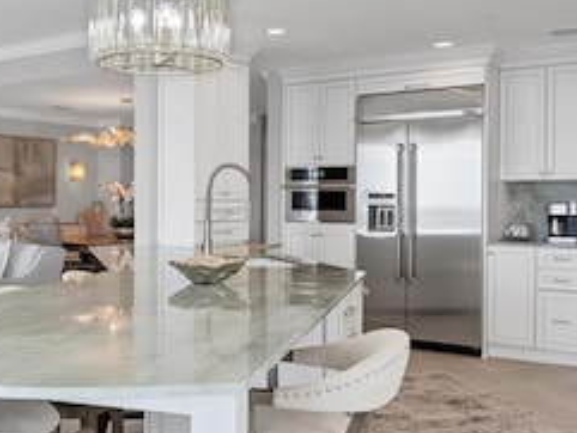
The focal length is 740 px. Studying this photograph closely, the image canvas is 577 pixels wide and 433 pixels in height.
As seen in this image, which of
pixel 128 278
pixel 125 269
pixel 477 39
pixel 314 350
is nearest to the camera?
pixel 314 350

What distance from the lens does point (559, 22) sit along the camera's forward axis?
4.96 meters

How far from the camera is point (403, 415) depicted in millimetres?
4267

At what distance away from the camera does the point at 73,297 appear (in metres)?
2.48

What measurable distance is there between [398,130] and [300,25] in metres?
1.64

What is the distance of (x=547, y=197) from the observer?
6.29 metres

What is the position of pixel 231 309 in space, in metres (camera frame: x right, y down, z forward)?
(-0.18, 0.28, 2.21)

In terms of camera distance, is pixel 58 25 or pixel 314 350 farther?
pixel 58 25

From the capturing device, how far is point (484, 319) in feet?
19.4

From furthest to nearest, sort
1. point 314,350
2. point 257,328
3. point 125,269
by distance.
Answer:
point 125,269 → point 314,350 → point 257,328

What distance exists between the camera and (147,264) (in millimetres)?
3938

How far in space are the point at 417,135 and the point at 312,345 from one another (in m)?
3.66

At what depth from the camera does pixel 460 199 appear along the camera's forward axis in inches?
233

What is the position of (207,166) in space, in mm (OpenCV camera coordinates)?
(-571, -340, 5002)

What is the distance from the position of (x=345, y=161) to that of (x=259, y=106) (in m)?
3.37

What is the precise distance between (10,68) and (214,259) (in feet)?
16.4

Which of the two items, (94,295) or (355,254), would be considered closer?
(94,295)

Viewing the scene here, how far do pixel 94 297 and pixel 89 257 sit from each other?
6622 millimetres

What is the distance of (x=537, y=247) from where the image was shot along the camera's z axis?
580 centimetres

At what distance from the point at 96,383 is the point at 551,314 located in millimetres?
4947

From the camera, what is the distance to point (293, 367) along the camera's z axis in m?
2.58

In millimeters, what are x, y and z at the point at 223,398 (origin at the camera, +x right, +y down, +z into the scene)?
(-129, 347, 1409)

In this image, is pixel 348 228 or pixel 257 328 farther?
pixel 348 228
